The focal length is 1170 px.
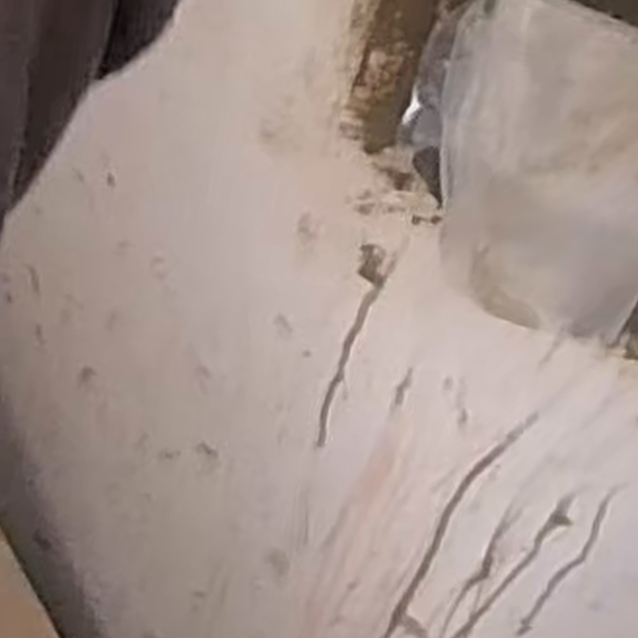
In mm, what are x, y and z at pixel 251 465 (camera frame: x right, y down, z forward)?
(-46, 100, 802)

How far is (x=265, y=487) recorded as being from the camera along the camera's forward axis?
0.816 meters

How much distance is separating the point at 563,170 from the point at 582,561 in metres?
0.328

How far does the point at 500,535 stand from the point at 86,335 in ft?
0.969

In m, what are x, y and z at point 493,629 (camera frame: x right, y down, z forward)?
(0.115, 0.207, 0.807)

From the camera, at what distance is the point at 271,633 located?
0.991 metres

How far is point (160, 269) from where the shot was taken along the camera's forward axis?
68.6 cm

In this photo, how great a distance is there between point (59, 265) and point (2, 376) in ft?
0.586

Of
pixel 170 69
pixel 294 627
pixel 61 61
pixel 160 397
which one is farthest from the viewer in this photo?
pixel 294 627

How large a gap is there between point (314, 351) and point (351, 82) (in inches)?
7.95

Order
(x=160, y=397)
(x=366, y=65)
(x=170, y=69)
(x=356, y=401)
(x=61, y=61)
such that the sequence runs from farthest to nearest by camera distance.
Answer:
(x=160, y=397), (x=356, y=401), (x=170, y=69), (x=366, y=65), (x=61, y=61)

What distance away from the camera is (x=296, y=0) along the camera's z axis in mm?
481

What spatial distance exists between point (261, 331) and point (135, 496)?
31.3cm

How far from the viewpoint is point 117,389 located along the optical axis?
0.825m

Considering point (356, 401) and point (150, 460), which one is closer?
point (356, 401)

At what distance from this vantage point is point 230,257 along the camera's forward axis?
0.640 meters

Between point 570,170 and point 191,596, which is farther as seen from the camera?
point 191,596

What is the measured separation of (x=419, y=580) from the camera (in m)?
0.802

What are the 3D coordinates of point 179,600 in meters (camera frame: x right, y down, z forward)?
(-0.124, 0.249, 1.040)

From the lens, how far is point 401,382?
25.37 inches

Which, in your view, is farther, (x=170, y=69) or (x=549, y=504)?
(x=549, y=504)

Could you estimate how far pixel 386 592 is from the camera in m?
0.834

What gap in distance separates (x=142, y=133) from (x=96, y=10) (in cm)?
36.8
